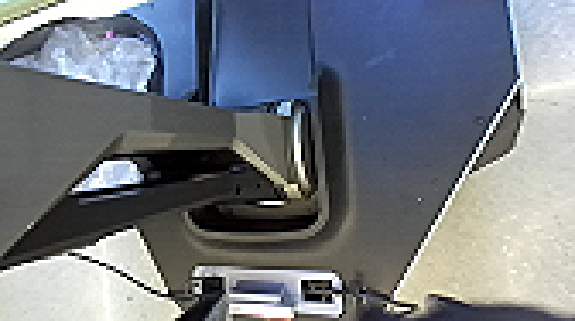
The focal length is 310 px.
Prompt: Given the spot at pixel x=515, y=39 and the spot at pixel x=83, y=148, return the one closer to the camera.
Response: The spot at pixel x=83, y=148.

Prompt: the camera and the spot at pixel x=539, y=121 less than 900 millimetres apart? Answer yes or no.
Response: Yes.

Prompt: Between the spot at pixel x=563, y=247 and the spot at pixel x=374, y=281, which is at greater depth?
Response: The spot at pixel x=563, y=247.

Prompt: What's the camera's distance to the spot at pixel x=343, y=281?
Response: 372 millimetres.

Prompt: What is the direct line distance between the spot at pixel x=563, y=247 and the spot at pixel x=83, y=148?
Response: 735 millimetres.

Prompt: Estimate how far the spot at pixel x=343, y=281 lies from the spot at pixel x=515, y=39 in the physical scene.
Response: 335 millimetres.

